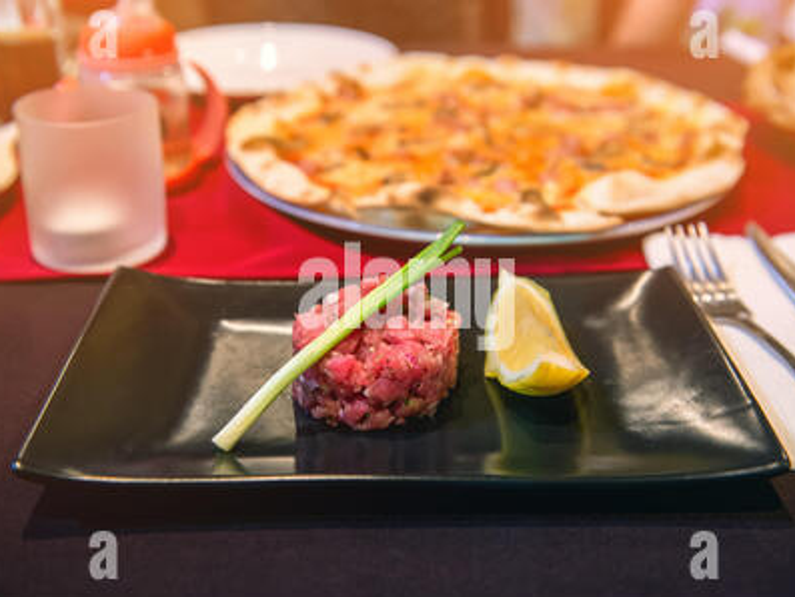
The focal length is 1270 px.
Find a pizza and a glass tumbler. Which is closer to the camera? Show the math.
Pizza: at (489, 143), depth ≈ 77.4 cm
Glass tumbler: at (93, 177), depth ≈ 61.7 cm
Compare the depths: 61.7 < 77.4
Closer: glass tumbler
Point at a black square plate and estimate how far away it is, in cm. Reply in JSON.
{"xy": [471, 437], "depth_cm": 49.4}
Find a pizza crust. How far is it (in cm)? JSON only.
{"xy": [517, 215], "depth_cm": 63.9}
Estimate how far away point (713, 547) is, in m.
0.450
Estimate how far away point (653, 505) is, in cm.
46.6
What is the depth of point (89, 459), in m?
0.466
